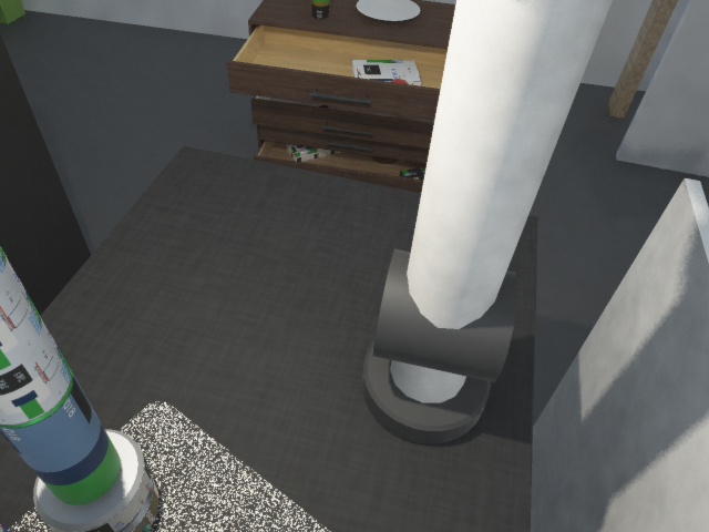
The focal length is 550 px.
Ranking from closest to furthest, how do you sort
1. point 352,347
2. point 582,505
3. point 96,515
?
1. point 96,515
2. point 352,347
3. point 582,505

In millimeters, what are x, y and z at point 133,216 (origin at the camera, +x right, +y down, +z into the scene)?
(-310, -69, 771)

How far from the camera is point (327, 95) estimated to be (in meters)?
1.448

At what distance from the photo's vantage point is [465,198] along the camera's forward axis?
0.359 meters

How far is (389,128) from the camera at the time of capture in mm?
1714

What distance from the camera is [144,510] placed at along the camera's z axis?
0.469 meters

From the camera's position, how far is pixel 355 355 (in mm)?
631

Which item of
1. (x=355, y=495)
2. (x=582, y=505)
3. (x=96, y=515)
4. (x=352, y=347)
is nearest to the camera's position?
(x=96, y=515)

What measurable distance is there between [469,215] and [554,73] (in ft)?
0.350

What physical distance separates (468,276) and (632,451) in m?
0.467

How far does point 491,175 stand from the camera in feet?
1.116

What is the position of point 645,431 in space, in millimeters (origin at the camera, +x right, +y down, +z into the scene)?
(363, 207, 685)

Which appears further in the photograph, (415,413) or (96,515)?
(415,413)

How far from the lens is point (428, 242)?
1.346 feet

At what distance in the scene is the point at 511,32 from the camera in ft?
0.904

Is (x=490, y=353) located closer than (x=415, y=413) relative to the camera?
Yes

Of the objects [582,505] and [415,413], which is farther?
[582,505]

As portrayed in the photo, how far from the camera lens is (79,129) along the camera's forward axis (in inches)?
81.82

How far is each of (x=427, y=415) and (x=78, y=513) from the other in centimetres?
31.4

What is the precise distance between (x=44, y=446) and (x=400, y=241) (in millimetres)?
510

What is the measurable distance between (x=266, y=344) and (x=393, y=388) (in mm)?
163

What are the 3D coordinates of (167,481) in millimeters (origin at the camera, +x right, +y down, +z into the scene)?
(-177, 204, 519)

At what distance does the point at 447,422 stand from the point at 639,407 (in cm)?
33.3
